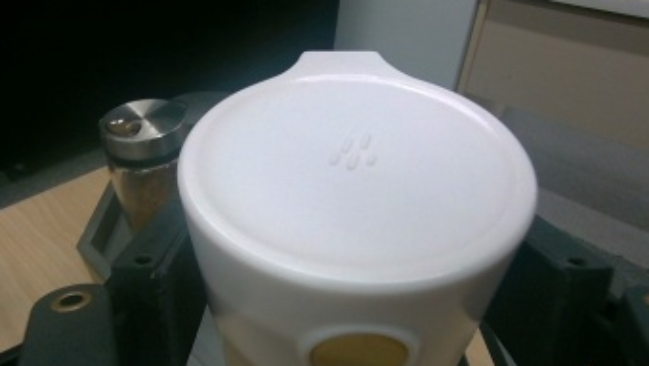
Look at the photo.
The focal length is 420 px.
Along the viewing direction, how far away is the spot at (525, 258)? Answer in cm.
Roughly 7.6 cm.
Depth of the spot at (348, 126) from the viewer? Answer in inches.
Somewhere near 2.8 in.
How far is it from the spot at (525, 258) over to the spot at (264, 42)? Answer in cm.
Best guess: 148.4 cm.
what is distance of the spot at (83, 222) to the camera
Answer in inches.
Somewhere near 19.3 in.
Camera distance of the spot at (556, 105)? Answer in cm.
The camera is 134.1 cm from the spot at (556, 105).
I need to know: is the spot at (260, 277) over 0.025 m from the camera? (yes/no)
Yes
